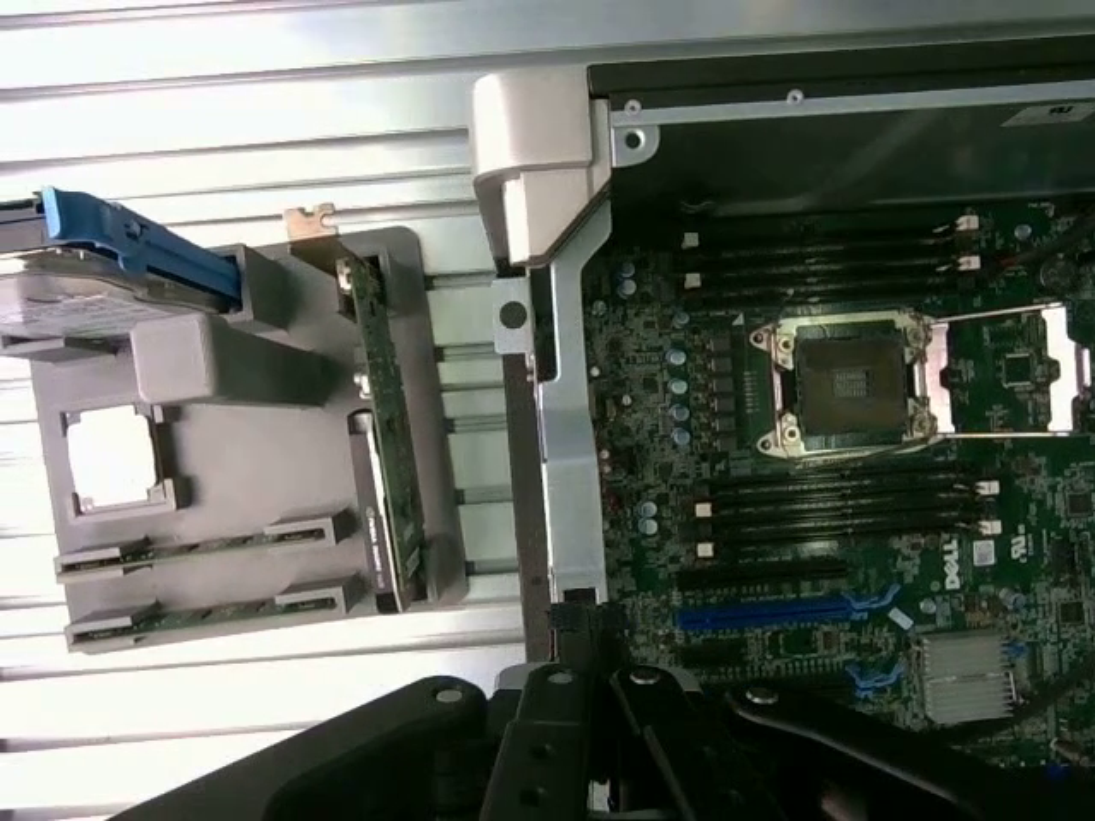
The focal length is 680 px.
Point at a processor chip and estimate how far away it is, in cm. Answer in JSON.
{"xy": [852, 392], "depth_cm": 35.2}
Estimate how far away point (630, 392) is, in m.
0.353
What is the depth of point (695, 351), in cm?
35.2
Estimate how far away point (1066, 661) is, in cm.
35.8
